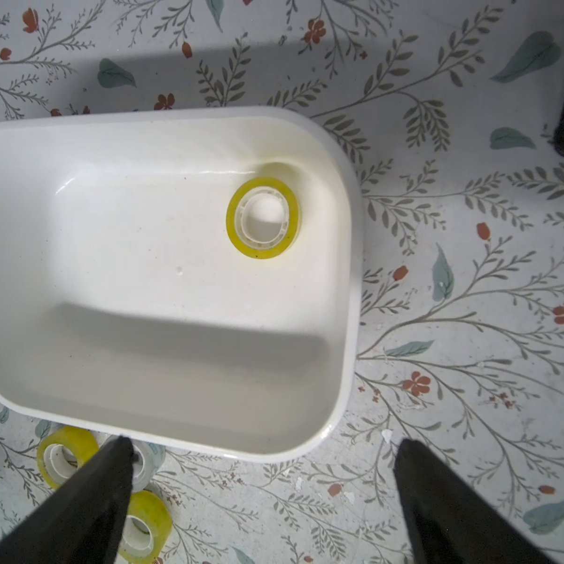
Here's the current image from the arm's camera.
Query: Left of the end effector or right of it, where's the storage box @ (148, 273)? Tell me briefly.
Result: Easy: left.
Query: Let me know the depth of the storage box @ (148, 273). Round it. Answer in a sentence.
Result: The depth is 24 cm.
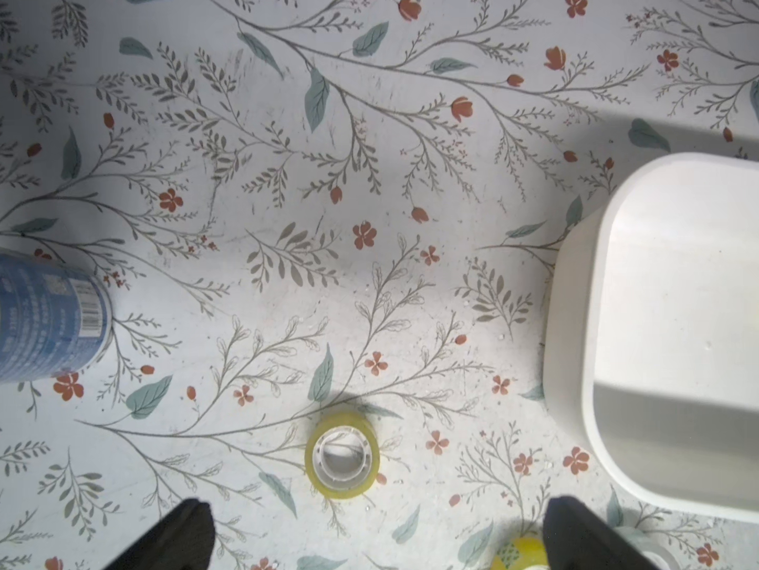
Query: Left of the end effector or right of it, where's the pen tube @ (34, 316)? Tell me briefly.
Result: Easy: left.
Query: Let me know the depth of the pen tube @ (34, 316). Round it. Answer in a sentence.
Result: The depth is 17 cm.
